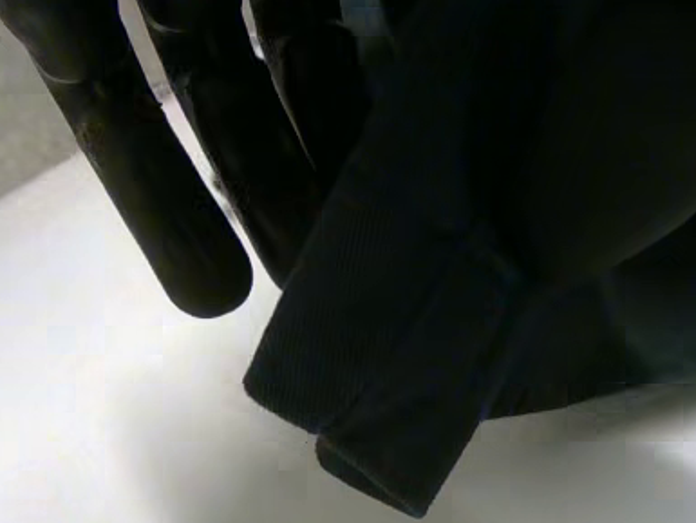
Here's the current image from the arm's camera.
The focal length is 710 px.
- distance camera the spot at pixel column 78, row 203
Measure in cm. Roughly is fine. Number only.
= 46
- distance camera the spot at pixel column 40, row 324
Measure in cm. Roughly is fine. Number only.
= 32
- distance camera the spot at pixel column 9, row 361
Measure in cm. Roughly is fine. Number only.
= 30
